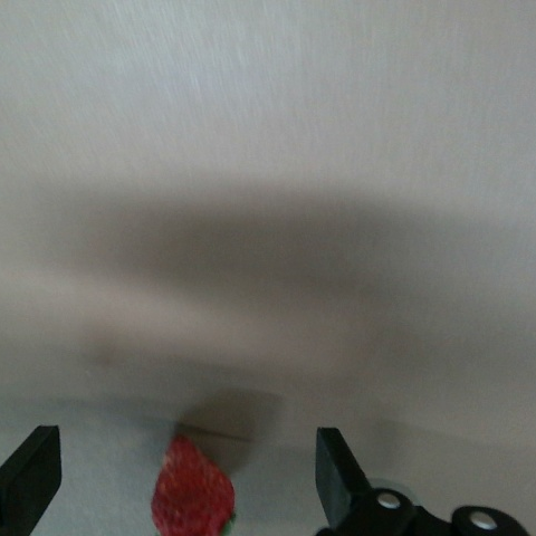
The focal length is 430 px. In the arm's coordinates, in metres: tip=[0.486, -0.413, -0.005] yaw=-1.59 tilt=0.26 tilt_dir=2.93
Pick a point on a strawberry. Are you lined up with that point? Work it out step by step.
Strawberry: at (192, 503)
Where the gripper would land: (189, 436)
Offset right in the image ≈ 0.003 m
Offset up in the image ≈ -0.007 m
Image right, in the arm's axes = (cos(yaw), sin(yaw)) = (cos(-1.59), sin(-1.59)) = (-0.019, -1.000)
Image up, in the arm's axes = (-sin(yaw), cos(yaw)) = (1.000, -0.019)
Move = offset right × image right + offset up × image up = 0.003 × (-0.019, -1.000) + (-0.007) × (1.000, -0.019) = (-0.007, -0.003) m
New position = tip + move = (0.486, -0.413) + (-0.007, -0.003) = (0.479, -0.416) m
Distance to move = √((-0.007)² + (-0.003)²) = 0.008 m
Lined up (within 0.02 m)? 0.008 < 0.02, so yes
